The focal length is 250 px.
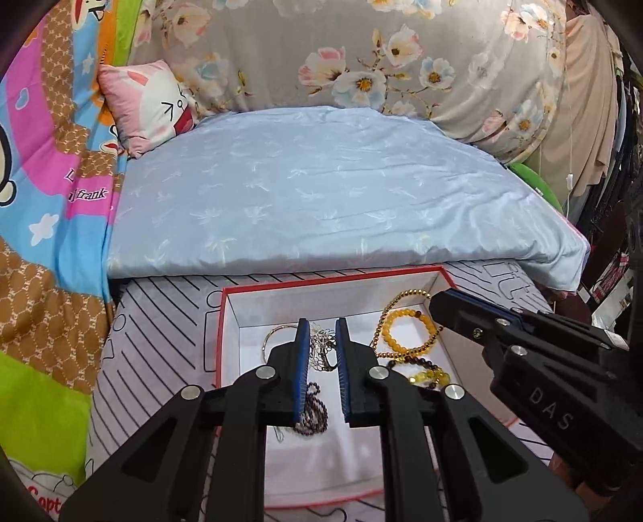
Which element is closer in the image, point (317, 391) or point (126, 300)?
point (317, 391)

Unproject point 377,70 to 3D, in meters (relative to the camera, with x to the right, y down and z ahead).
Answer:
(0.221, -0.745, 0.739)

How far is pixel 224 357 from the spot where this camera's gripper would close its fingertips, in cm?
9.8

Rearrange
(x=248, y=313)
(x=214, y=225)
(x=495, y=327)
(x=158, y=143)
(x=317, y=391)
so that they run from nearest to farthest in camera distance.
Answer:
(x=495, y=327) < (x=317, y=391) < (x=248, y=313) < (x=214, y=225) < (x=158, y=143)

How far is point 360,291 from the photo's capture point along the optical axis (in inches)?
9.78

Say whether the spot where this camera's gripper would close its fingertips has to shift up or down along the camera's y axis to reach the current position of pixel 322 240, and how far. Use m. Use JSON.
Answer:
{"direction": "up", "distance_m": 0.061}

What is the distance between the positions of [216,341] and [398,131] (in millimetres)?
865

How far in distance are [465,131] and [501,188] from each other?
503 millimetres

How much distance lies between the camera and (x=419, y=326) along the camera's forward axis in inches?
10.41

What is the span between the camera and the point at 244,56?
0.634 meters

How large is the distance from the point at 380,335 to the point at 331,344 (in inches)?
5.77

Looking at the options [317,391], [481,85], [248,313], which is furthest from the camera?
[481,85]

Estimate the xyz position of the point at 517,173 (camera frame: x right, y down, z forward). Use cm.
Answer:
(85.8, -38.5, 78.2)

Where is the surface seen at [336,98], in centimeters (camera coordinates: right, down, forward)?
(6.2, -65.5, 83.9)

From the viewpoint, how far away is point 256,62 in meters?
0.666

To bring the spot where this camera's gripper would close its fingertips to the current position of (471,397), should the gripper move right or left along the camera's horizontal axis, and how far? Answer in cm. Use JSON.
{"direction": "right", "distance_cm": 4.7}

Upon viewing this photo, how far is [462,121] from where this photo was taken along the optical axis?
846 millimetres

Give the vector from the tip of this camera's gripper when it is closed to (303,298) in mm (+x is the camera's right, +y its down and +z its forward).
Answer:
(-17, 2, 107)

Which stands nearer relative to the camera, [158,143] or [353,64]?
[158,143]

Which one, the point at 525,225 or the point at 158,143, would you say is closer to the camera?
the point at 525,225

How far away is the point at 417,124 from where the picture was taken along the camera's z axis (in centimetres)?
88.0

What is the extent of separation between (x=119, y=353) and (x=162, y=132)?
0.686 metres

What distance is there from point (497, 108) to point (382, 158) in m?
0.784

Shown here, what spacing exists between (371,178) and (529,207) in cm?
50.8

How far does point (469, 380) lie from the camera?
19.7 cm

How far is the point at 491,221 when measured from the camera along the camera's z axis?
405 mm

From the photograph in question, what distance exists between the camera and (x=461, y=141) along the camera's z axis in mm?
919
